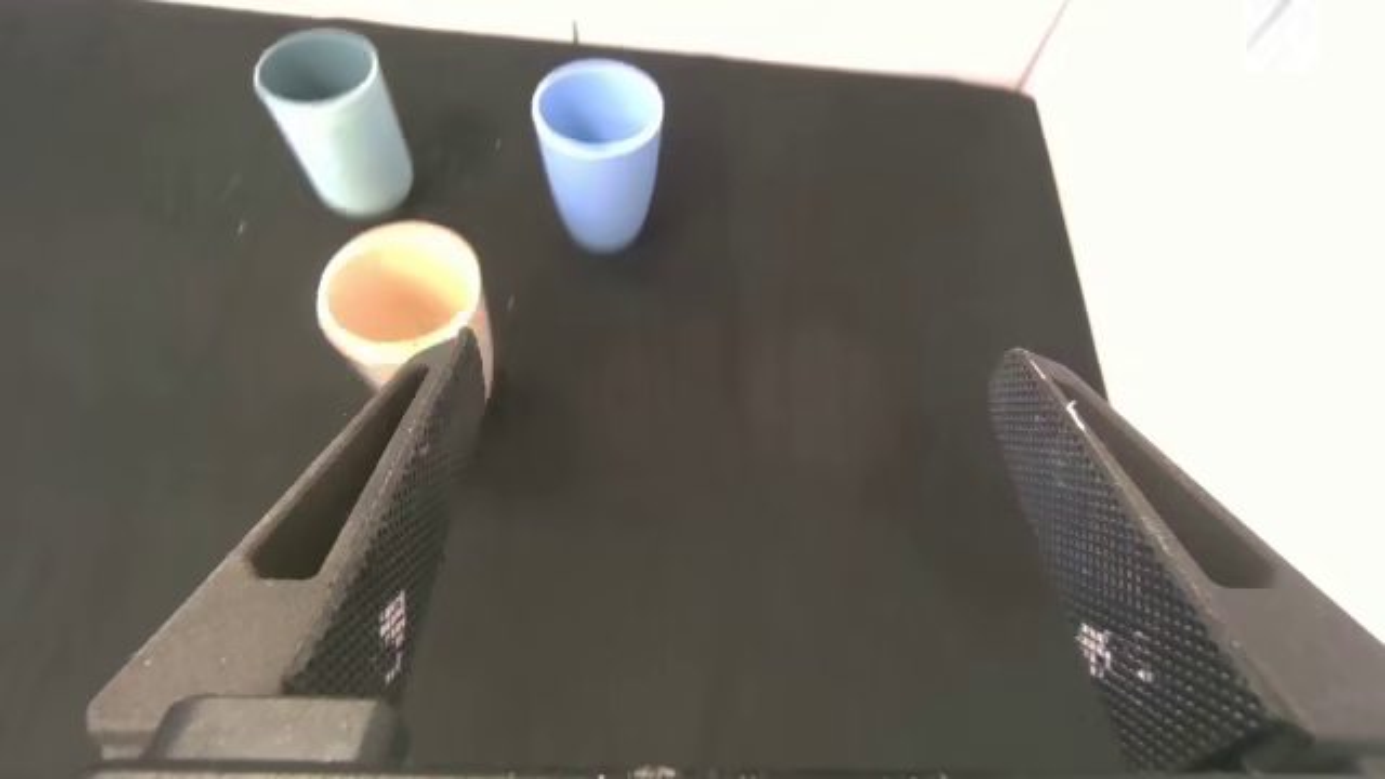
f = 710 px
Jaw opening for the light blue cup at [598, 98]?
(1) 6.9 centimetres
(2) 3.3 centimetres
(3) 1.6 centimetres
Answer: 1
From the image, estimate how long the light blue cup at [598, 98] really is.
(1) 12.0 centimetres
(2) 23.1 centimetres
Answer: 1
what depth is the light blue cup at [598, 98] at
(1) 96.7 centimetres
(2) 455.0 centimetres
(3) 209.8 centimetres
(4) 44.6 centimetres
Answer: 4
